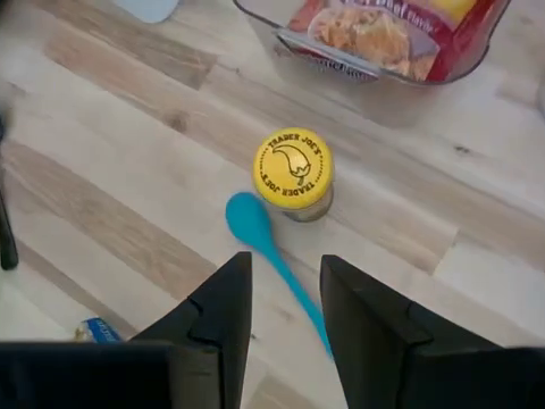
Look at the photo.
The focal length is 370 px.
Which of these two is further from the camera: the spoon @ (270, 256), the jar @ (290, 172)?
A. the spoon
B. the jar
A
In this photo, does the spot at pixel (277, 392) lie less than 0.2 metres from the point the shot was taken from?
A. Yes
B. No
B
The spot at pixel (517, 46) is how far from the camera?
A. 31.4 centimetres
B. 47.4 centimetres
A
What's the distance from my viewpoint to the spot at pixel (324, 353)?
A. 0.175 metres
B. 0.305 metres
B
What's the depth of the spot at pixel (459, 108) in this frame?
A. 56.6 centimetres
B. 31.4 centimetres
B
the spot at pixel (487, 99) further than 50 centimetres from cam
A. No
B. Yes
A
